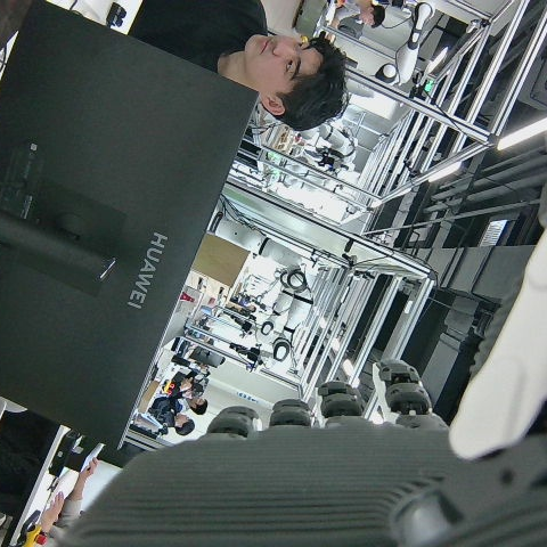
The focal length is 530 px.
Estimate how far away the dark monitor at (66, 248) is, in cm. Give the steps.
Real size ~ 52.3 cm
Edge pixels: (8, 398), (146, 45)
Size in pixels = sqrt((146 - 8)**2 + (398 - 45)**2) = 379 px
Depth = focal length * real size / size in pixels = 530 * 52.3 / 379 = 73.1 cm
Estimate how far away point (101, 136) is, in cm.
67.5
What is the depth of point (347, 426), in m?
0.100
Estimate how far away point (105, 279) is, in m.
0.700
